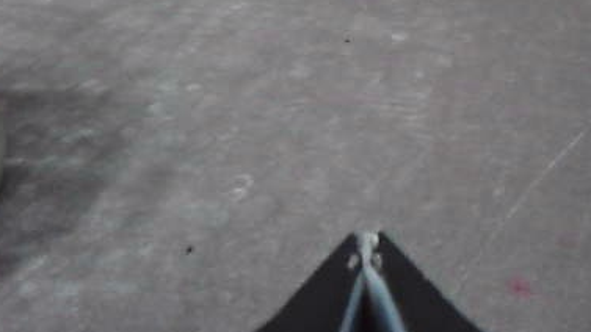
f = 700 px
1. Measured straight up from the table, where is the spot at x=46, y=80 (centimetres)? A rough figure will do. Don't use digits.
zero centimetres
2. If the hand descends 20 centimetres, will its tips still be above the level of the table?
no
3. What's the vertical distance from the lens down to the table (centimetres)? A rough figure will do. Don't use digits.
twenty-four centimetres
